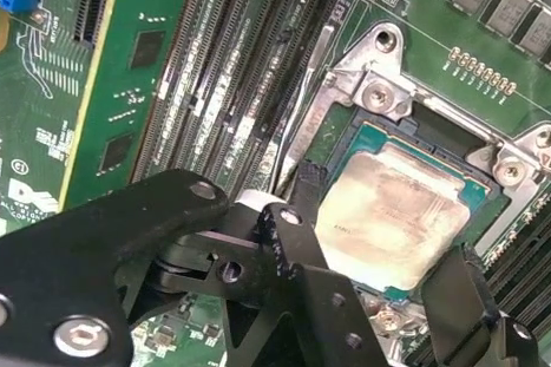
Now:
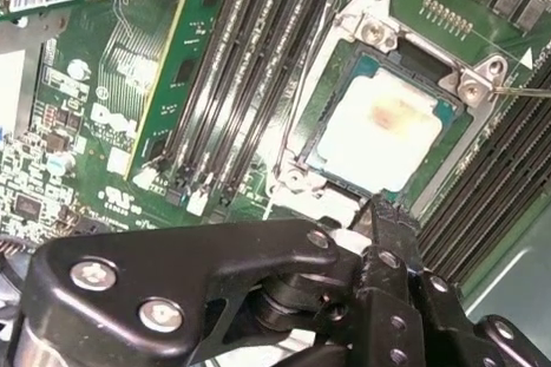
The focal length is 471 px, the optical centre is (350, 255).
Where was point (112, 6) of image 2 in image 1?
[20, 58]
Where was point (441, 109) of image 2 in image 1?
[470, 192]
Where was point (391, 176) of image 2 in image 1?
[401, 274]
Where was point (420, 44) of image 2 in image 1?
[444, 112]
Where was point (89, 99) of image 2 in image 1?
[3, 174]
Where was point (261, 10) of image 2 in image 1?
[224, 64]
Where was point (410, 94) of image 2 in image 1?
[427, 175]
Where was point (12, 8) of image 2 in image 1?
out of view
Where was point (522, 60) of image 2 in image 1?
out of view
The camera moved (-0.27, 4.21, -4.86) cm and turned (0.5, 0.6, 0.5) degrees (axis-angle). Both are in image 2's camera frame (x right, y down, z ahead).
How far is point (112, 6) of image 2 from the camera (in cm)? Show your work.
Match in image 1: (20, 58)
Lens distortion: too large to triangulate
Depth ≈ 17.6 cm
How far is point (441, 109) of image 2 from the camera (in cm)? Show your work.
Match in image 1: (470, 192)
Lens distortion: small
Corrected for the turn = (470, 192) rotated by (-0.5, -0.6, -0.5) degrees = (464, 195)
Parallax in y = 195 - 109 = 86 px
Pixels from centre = 195 - 255 = -60 px
Depth = (focal length × move down - pixels from centre × move ahead) / parallax = (471 × 4.21 - (-60) × (-4.86)) / 86 = (1982.91 - 291.6) / 86 = 1691.31 / 86 = 19.7 cm
